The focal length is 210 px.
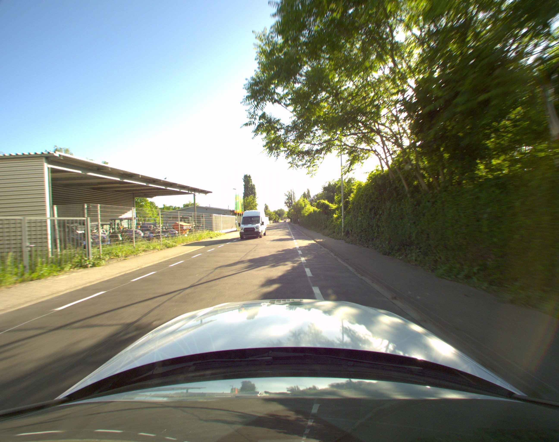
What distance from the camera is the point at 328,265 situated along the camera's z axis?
23.4 feet

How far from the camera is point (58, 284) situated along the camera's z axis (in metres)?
6.43

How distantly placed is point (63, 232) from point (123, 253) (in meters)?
3.06

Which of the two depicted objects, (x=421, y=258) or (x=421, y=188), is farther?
(x=421, y=188)

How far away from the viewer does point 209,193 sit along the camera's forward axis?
93.3 feet

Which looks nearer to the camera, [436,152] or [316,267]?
[436,152]

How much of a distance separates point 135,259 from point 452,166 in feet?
43.4

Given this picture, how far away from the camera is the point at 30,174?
922 centimetres

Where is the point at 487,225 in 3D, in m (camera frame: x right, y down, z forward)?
(3.97, 0.11, 4.07)

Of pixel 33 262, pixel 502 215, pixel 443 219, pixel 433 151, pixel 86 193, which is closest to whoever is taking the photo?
pixel 502 215

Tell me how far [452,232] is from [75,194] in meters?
25.2

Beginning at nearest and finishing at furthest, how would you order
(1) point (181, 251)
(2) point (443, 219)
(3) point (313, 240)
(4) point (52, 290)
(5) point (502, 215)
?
(5) point (502, 215) → (2) point (443, 219) → (4) point (52, 290) → (1) point (181, 251) → (3) point (313, 240)

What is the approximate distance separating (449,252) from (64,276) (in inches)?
477

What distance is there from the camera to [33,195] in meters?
9.21

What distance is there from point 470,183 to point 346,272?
12.1ft

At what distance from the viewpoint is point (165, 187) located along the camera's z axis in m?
18.4

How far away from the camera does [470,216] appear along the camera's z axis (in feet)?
14.5

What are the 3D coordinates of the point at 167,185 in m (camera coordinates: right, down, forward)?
(-10.63, -3.09, 19.24)

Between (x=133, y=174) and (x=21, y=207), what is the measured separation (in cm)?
538

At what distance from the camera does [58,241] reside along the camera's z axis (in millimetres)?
9227

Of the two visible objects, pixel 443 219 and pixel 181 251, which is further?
pixel 181 251

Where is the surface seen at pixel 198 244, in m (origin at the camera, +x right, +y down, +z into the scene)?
(-6.87, 1.98, 16.84)

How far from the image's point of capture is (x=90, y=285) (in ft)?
20.6
